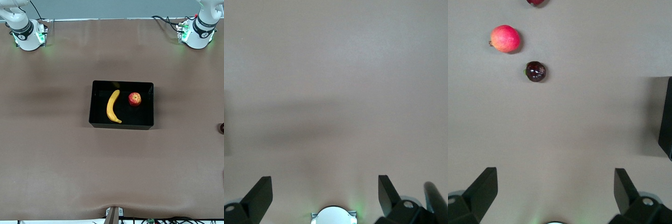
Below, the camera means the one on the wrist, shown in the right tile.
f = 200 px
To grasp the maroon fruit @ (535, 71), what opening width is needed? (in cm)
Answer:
6 cm
